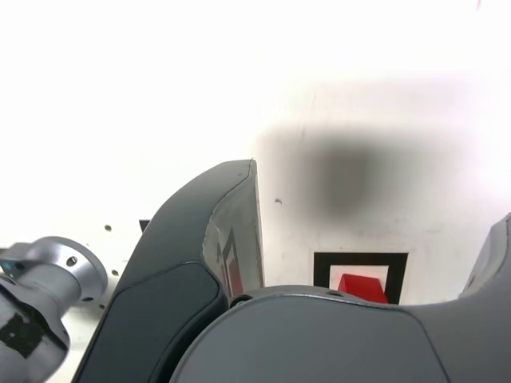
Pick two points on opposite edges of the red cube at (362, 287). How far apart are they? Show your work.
Physical size ≈ 4.6 cm
Opposite edges: (339, 283), (383, 291)
Apparent size = √((383 - 339)² + (291 - 283)²) = 45 px
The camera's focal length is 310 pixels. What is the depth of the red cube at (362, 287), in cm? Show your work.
Distance = focal length × physical size / apparent size = 310 × 4.6 / 45 = 31.7 cm
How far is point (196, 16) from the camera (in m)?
0.247
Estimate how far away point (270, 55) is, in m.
0.254
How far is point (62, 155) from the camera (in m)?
0.319
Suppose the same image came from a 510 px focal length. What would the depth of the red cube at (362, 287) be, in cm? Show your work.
Distance = focal length × physical size / apparent size = 510 × 4.6 / 45 = 52.1 cm
